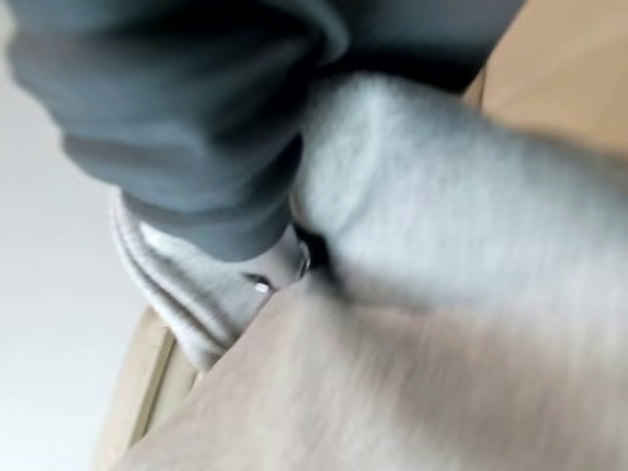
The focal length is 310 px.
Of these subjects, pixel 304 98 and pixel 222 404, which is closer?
pixel 304 98

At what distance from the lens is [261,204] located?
86 millimetres

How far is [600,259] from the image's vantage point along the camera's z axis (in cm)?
8.2

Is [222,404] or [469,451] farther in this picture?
[222,404]

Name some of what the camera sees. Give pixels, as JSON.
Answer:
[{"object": "cushion", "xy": [441, 294]}]

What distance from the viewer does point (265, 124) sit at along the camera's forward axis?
0.064 meters

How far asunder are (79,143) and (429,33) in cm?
7.1

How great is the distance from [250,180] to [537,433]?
0.096m

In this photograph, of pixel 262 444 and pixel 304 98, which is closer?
pixel 304 98

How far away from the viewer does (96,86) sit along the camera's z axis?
42mm

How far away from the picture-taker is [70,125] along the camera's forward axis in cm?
5.4

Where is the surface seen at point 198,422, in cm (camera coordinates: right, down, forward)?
(-3.1, 5.3, 9.7)

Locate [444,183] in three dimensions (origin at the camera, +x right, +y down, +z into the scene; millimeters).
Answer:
(40, -19, 87)

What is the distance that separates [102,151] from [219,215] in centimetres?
3.2

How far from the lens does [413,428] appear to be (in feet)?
0.286

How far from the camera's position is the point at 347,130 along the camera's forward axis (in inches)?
3.18

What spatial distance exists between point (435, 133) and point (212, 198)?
56mm

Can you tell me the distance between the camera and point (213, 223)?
0.298 ft
